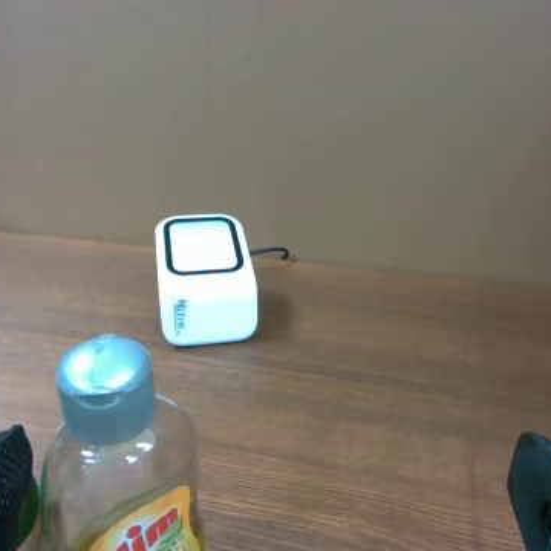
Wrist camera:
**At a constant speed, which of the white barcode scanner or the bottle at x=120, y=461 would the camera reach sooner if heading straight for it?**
the bottle

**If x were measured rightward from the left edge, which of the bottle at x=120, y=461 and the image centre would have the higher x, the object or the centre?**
the centre

